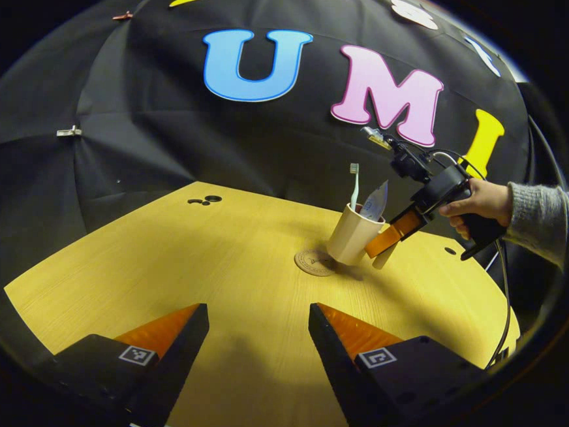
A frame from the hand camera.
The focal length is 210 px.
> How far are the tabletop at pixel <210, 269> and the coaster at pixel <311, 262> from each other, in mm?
196 millimetres
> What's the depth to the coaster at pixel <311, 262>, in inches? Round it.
16 inches
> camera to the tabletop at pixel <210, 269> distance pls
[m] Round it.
0.32 metres
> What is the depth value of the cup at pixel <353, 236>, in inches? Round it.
14 inches
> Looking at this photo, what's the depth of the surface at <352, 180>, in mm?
647 millimetres
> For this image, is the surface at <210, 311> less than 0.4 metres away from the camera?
Yes
